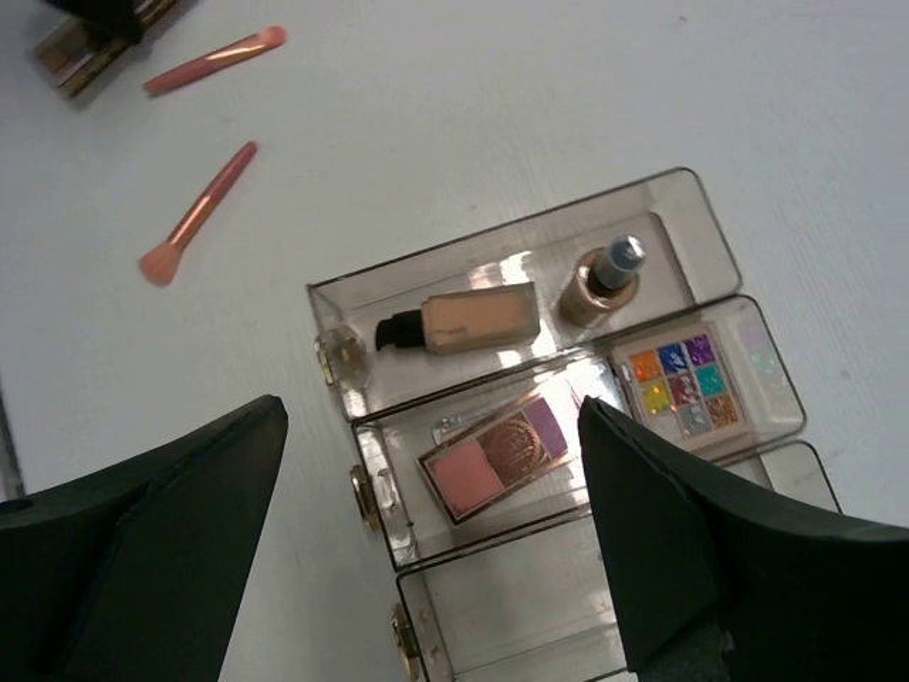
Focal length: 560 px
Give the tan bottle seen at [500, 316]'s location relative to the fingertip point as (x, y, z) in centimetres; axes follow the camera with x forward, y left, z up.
(18.1, -3.3, 3.6)
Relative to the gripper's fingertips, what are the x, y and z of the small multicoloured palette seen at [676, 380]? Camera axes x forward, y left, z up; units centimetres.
(18.4, -14.0, -0.2)
